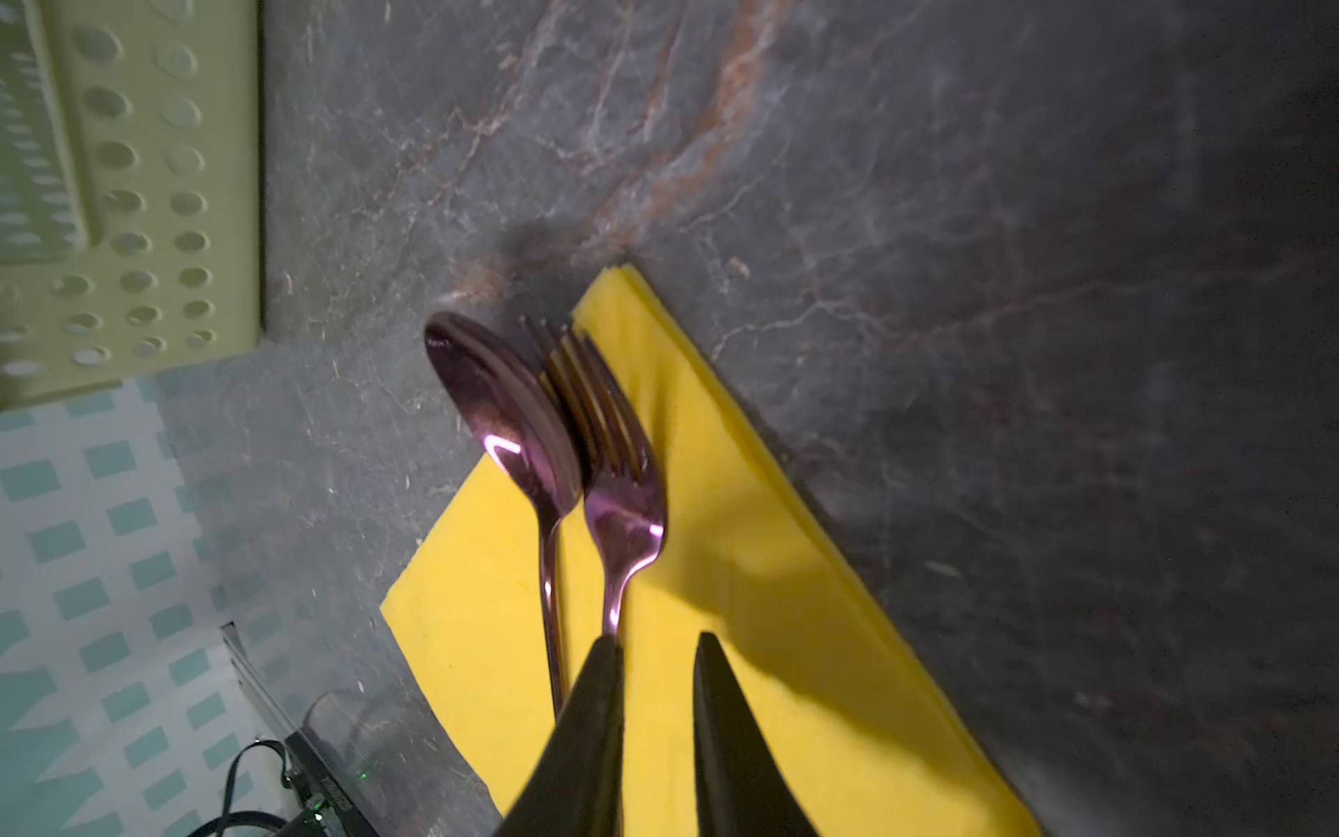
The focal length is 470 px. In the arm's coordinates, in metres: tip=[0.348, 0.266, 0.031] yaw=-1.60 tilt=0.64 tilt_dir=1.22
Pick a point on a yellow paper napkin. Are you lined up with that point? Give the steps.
Yellow paper napkin: at (886, 768)
Going straight down, the gripper lands at: (688, 625)
Offset right in the picture ≈ 0.041 m
Offset up in the picture ≈ -0.011 m
Picture right, in the arm's axes = (cos(yaw), sin(yaw)) = (cos(-1.60), sin(-1.60)) = (-0.029, -1.000)
Picture up, in the arm's axes = (-sin(yaw), cos(yaw)) = (1.000, -0.029)
Move = offset right * picture right + offset up * picture up = 0.041 * (-0.029, -1.000) + (-0.011) * (1.000, -0.029) = (-0.012, -0.041) m
Goal = tip + move = (0.348, 0.266) + (-0.012, -0.041) = (0.336, 0.225) m
Distance to move = sqrt((-0.012)^2 + (-0.041)^2) = 0.043 m
Lined up (within 0.02 m)? 0.043 >= 0.02, so no
